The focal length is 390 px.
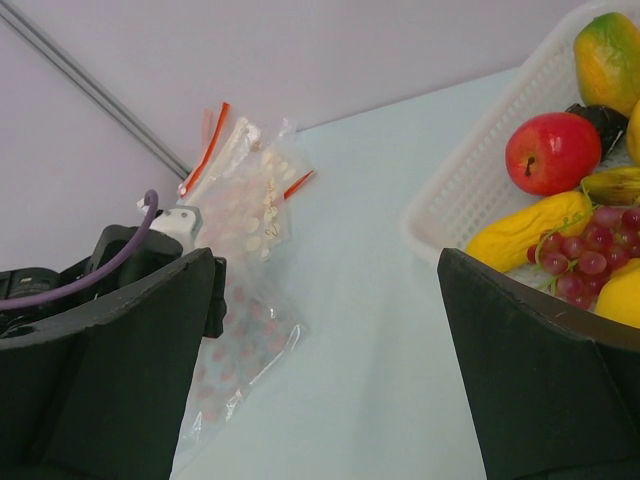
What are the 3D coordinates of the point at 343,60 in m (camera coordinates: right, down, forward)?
(0.022, -0.257, 0.588)

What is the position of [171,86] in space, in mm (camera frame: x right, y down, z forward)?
(-304, -267, 720)

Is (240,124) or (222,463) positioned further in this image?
(240,124)

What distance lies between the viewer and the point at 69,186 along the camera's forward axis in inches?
29.59

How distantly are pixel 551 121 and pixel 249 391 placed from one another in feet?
1.472

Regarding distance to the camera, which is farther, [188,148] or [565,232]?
[188,148]

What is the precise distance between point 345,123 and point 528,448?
70.1 centimetres

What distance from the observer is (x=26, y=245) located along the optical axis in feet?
2.225

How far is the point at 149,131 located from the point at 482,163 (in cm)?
74.9

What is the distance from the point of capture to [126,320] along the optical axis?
0.086 meters

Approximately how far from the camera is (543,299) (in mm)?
89

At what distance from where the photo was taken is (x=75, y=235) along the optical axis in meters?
0.750

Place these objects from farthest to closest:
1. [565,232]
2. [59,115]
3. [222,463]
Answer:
[59,115]
[222,463]
[565,232]

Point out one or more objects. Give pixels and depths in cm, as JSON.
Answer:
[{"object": "red apple", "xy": [552, 152], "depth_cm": 32.9}, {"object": "pink-dotted bag", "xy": [235, 350], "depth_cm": 53.0}]

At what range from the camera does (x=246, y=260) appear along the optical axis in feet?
2.160

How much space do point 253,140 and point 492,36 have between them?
0.469 m

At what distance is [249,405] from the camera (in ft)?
1.491

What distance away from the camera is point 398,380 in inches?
15.03
